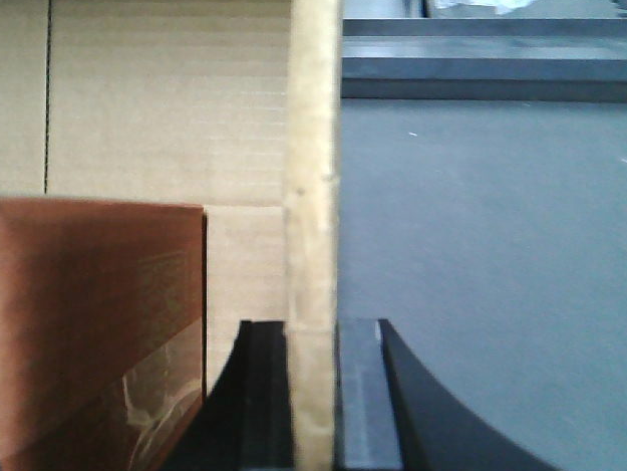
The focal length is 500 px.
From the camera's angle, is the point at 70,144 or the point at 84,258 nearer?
the point at 84,258

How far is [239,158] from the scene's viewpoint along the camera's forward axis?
273 millimetres

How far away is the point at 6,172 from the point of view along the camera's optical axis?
11.07 inches

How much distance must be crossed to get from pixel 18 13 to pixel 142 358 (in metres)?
0.22

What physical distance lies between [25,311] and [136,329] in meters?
0.06

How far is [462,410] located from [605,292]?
0.56 m

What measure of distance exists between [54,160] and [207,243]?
0.10 meters

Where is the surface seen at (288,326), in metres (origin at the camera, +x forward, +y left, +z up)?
(0.076, 0.004, -0.014)

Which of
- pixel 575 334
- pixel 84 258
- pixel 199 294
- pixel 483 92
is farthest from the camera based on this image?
pixel 483 92

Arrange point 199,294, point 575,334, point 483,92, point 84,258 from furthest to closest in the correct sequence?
1. point 483,92
2. point 575,334
3. point 199,294
4. point 84,258

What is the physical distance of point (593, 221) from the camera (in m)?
0.61

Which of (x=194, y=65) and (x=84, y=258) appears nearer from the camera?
(x=84, y=258)

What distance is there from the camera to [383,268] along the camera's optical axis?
1.936 feet

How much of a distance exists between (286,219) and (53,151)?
0.25 metres

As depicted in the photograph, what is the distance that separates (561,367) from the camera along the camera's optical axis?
0.50 metres

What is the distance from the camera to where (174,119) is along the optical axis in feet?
0.90

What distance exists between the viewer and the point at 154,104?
0.28m

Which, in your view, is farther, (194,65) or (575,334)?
(575,334)

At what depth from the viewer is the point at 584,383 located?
0.49 meters

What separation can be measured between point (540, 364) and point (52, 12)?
1.678ft

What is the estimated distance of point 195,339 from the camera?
24.8cm

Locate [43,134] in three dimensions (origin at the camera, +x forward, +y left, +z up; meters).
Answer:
(0.280, 0.153, 0.058)

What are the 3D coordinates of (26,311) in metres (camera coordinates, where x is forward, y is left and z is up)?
(0.115, 0.066, -0.018)
